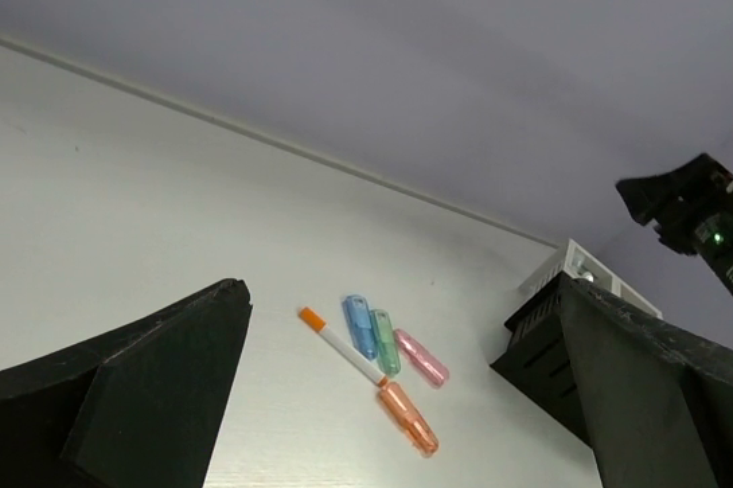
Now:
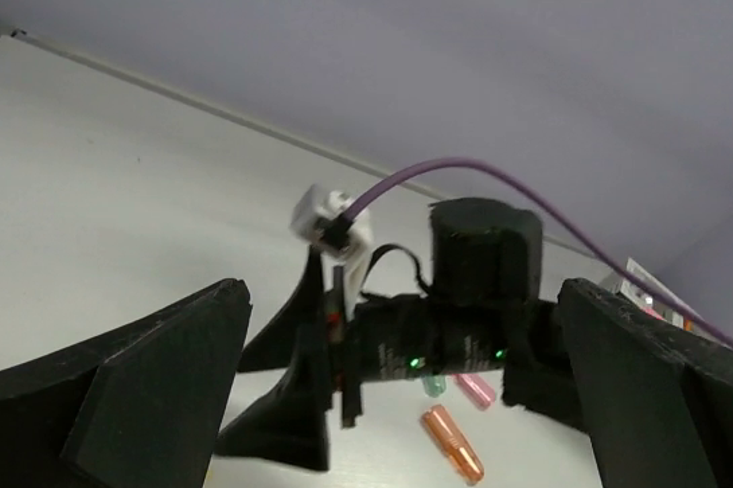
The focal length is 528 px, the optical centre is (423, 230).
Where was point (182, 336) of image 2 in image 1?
on the gripper
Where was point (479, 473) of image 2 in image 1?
[434, 446]
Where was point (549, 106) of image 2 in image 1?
[488, 92]
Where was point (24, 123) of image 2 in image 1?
out of view
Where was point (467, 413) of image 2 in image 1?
[420, 390]
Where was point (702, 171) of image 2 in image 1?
[631, 153]
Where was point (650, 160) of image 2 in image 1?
[583, 143]
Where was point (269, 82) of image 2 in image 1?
[207, 69]
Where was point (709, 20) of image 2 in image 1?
[634, 10]
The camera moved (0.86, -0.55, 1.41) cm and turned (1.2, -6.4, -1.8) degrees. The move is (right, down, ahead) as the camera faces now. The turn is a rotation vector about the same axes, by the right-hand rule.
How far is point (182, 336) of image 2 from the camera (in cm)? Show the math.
In image 1: it moves with the camera, so can't triangulate
Estimated depth ~ 11.1 cm
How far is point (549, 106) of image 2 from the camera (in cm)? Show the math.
In image 1: (488, 92)
Lens distortion: small
With the camera's turn undone = (488, 92) rotated by (-1.2, 6.4, 1.8) degrees = (553, 104)
Parallax in x = 553 - 549 = 4 px, too small to triangulate
Estimated depth ~ 80.7 cm
